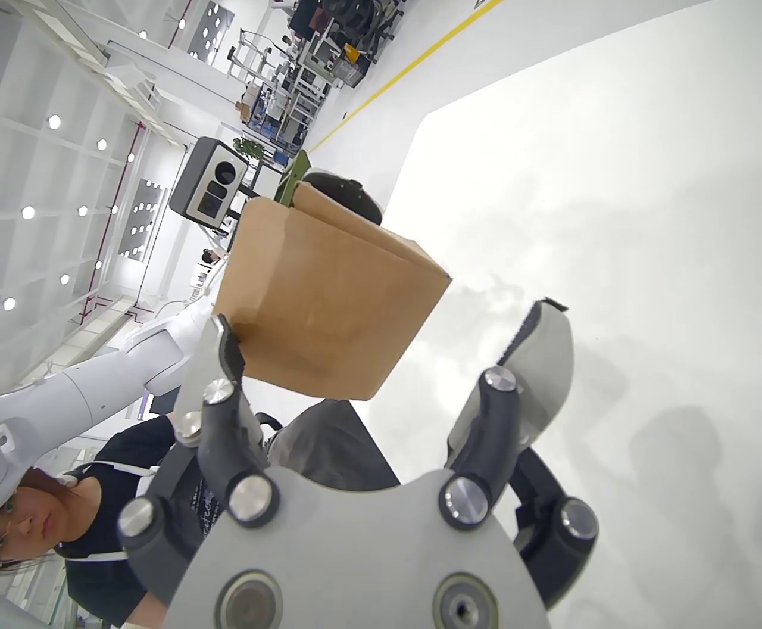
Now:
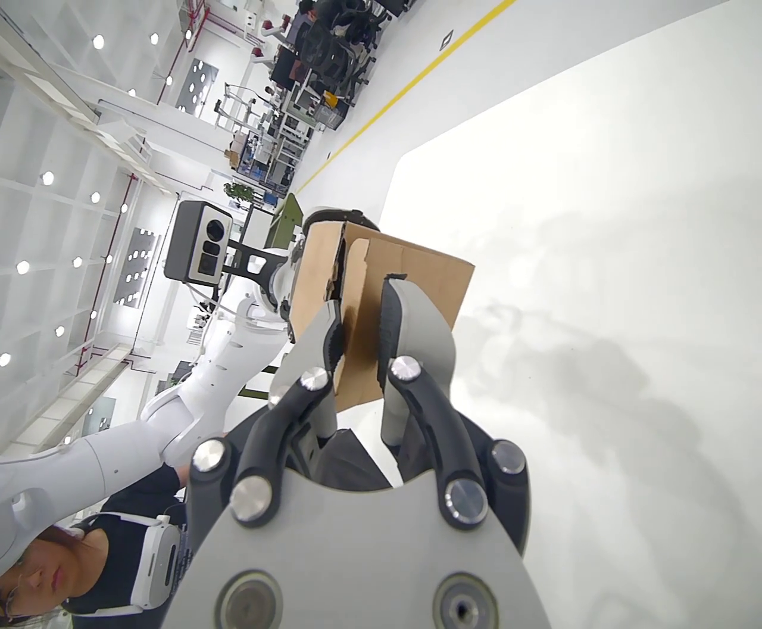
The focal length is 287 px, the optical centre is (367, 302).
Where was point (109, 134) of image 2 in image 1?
[118, 78]
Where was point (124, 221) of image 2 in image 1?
[130, 171]
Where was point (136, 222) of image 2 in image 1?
[142, 173]
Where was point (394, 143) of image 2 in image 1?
[415, 107]
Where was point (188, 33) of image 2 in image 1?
out of view
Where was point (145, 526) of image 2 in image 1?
[138, 476]
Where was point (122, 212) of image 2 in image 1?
[129, 162]
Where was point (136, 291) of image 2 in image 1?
[140, 244]
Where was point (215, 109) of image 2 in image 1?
[229, 57]
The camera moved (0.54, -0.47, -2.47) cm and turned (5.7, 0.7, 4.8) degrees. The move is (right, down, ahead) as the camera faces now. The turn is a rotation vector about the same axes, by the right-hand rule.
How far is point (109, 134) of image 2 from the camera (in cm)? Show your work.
Match in image 1: (118, 78)
Lens distortion: too large to triangulate
Depth by eye ≈ 385.8 cm
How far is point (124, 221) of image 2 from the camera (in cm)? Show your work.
Match in image 1: (130, 171)
Lens distortion: too large to triangulate
Depth by eye ≈ 559.7 cm
